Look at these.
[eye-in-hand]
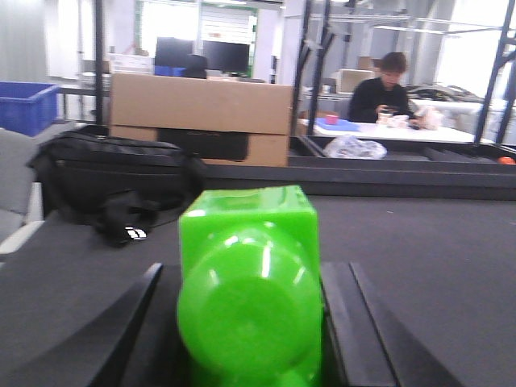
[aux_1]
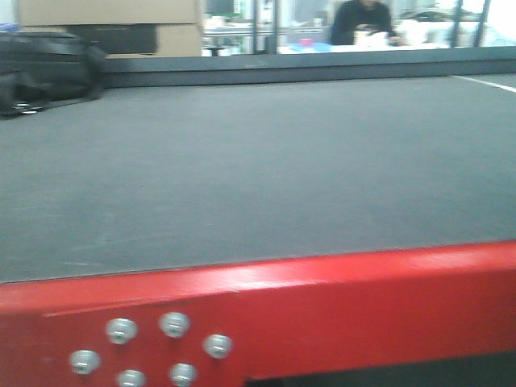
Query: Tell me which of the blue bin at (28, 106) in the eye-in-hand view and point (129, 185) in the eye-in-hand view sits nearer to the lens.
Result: point (129, 185) in the eye-in-hand view
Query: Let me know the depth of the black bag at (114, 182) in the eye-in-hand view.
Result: 82.0 cm
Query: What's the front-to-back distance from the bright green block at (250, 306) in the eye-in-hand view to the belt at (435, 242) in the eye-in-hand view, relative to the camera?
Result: 74.7 cm
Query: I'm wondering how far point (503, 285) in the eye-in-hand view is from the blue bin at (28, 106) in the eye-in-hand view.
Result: 150.2 cm
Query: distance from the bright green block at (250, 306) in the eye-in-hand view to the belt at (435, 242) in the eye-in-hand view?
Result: 84.8 cm
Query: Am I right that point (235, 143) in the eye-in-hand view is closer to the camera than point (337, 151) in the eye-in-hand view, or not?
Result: yes
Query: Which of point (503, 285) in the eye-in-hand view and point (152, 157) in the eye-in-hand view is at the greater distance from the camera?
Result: point (152, 157) in the eye-in-hand view
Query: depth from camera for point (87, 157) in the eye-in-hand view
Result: 80.9 cm
